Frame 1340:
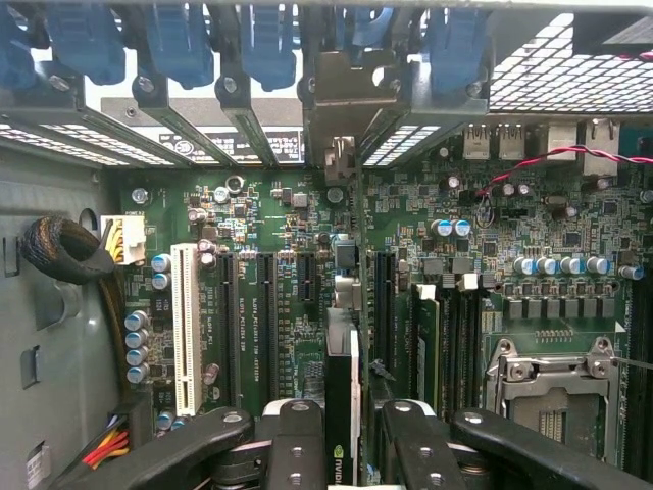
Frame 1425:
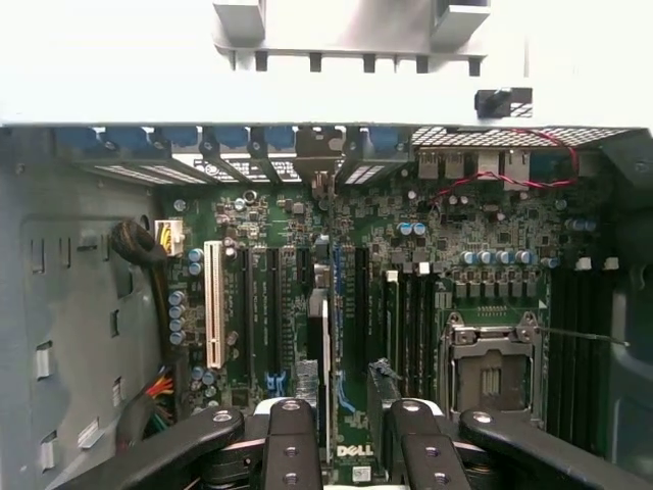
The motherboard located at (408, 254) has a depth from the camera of 28.4 cm.
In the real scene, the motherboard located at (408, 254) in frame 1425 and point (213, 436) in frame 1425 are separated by 21.5 cm, point to point.
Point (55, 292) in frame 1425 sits 17.0 cm from the camera.
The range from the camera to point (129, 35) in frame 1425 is 28.5 cm.
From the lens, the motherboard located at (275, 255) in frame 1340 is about 20.9 cm away.
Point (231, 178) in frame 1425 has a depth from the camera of 26.5 cm.
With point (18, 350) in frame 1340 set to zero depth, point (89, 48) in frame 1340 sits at -5.9 cm.
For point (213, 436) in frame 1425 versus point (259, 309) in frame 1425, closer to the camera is point (213, 436) in frame 1425.
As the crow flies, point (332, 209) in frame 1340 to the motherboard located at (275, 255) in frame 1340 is 3.8 cm.
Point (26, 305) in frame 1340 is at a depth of 14.7 cm.
